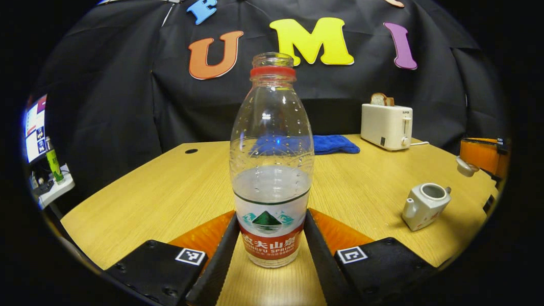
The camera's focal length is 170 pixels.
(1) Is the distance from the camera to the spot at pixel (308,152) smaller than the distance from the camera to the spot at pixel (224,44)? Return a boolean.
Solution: true
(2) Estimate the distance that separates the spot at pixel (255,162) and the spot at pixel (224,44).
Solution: Straight-line distance, the spot at pixel (255,162) to the spot at pixel (224,44): 76.0 cm.
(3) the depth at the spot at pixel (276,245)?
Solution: The spot at pixel (276,245) is at a depth of 10.9 cm.
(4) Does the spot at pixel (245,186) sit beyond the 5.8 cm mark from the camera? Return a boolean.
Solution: true
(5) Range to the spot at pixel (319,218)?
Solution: The spot at pixel (319,218) appears at a camera distance of 12.1 cm.
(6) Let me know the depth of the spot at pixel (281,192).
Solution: The camera's distance to the spot at pixel (281,192) comes out to 9.5 cm.
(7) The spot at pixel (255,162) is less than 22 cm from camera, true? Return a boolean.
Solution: true
